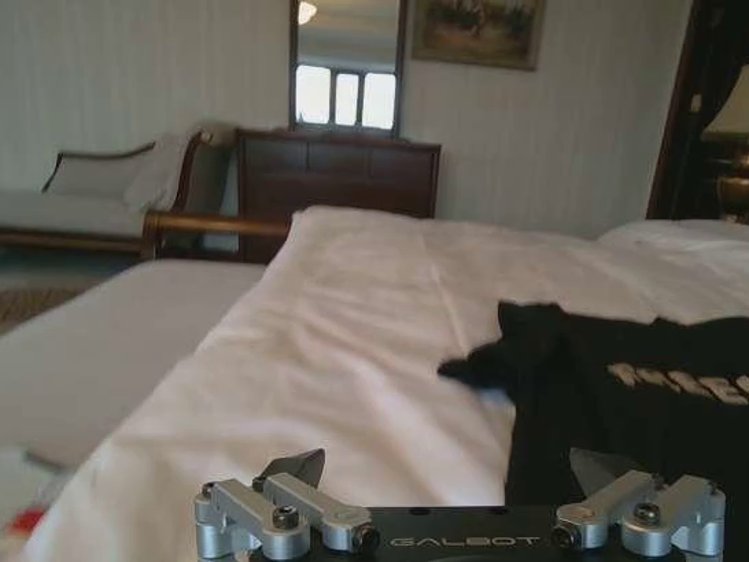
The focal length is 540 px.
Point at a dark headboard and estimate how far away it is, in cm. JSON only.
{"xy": [294, 170], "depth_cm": 308.6}
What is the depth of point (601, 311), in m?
0.827
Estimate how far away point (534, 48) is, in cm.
342.0
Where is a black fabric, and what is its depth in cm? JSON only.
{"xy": [708, 400], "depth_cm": 54.5}
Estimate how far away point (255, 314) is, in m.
0.672
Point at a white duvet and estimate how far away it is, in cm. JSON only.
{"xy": [324, 359], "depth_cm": 54.8}
